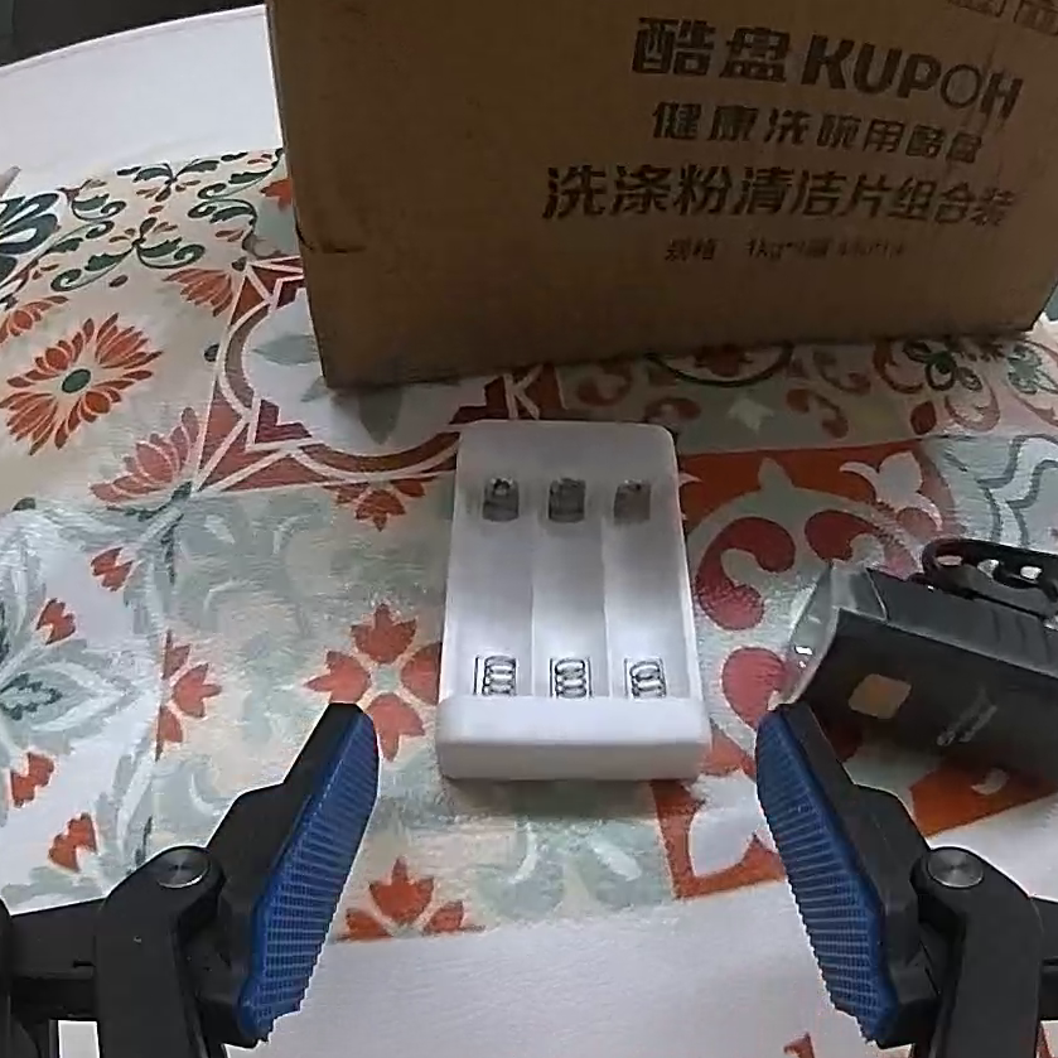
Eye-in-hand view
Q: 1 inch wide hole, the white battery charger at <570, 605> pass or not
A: Nope.
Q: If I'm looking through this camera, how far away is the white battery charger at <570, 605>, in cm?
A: It's 14.6 centimeters away.
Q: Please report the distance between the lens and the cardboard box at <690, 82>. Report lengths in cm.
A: Approximately 13.6 centimeters.
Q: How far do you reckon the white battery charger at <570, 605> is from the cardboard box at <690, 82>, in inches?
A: About 4.2 inches apart.
